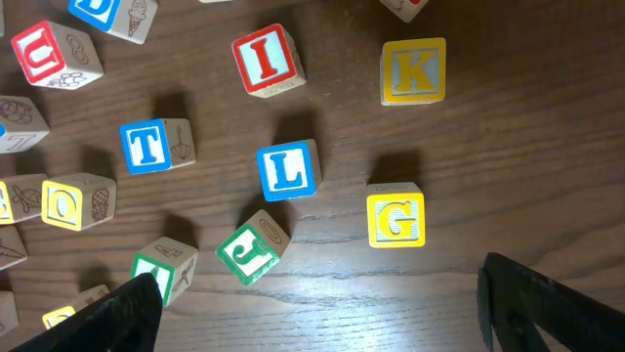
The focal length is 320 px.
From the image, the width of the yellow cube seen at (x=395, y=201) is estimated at one inch.
